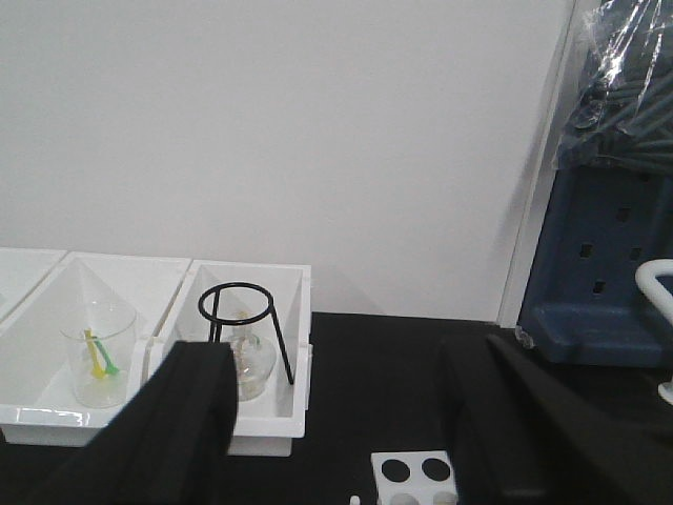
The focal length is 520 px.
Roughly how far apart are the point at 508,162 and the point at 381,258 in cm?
21.9

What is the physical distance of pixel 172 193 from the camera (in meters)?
0.709

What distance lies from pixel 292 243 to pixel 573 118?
0.393 metres

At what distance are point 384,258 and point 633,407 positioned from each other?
14.41 inches

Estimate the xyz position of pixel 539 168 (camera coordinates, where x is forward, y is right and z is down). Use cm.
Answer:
(69.4, 26.6, -9.7)

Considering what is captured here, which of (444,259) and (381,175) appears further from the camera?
(444,259)

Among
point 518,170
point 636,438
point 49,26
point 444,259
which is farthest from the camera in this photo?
point 444,259

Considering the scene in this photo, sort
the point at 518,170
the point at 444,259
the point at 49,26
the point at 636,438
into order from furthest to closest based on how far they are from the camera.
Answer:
1. the point at 444,259
2. the point at 518,170
3. the point at 49,26
4. the point at 636,438

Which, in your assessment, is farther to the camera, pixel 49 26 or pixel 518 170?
pixel 518 170

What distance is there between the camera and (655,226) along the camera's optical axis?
711 mm

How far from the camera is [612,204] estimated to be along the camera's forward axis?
0.696 metres

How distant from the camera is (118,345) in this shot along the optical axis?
0.572m

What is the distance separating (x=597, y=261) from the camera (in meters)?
0.734

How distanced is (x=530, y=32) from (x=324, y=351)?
0.483 metres

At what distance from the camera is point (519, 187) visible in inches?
28.23

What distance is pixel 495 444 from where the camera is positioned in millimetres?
80

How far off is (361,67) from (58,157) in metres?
0.411

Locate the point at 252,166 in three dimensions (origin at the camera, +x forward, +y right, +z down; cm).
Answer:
(69.6, -11.5, -10.1)

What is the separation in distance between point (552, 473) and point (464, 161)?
0.654 metres

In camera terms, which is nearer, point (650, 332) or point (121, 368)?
point (121, 368)

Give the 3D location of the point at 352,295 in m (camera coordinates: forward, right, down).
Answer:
(0.786, 0.021, 0.081)

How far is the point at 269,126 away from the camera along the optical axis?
0.673 meters

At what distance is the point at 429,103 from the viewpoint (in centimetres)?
66.5
